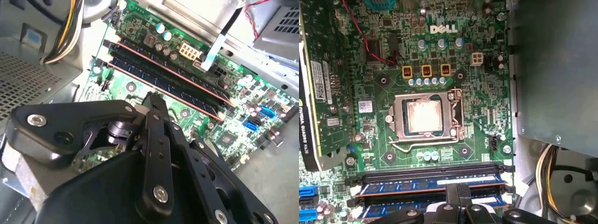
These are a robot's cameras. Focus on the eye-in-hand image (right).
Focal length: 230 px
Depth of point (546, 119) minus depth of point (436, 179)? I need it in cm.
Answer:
about -3.2 centimeters
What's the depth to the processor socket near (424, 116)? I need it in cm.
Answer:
about 21.8 centimeters
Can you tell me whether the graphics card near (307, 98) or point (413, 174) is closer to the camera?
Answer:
the graphics card near (307, 98)
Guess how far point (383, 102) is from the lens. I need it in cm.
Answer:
about 21.9 centimeters
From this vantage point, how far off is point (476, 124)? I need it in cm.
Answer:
about 22.8 centimeters
